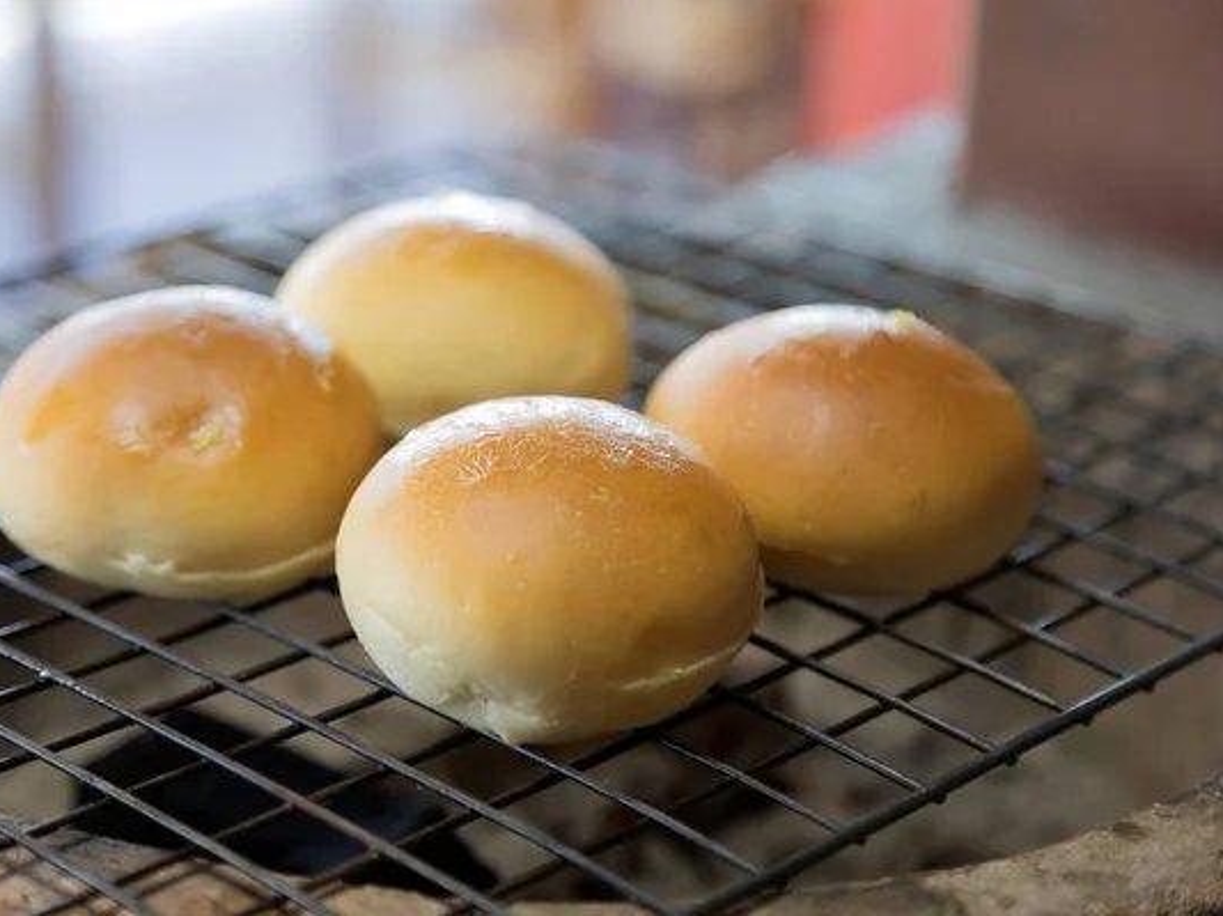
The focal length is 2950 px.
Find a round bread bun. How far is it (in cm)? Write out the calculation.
Pixel: (549, 568)
Endpoints: (343, 549), (760, 591)
Span in the image = sqrt((760 - 343)**2 + (591 - 549)**2) = 419 px
True span ~ 7.8 cm
Depth = focal length * true span / span in the image = 2950 * 7.8 / 419 = 54.9 cm
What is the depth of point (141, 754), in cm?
67.2
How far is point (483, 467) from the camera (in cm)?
55.3
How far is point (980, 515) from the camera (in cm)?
60.0
